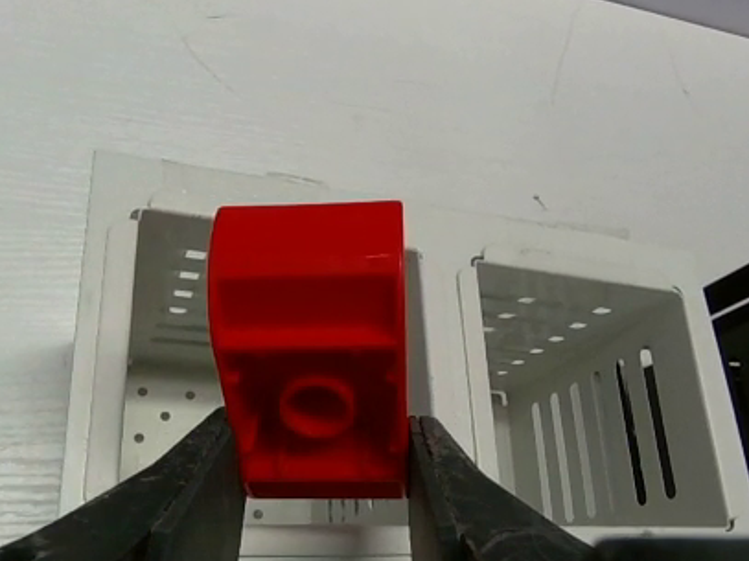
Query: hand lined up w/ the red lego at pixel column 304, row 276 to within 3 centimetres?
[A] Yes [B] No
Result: [B]
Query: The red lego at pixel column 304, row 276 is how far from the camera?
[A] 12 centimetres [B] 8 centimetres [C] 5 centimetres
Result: [A]
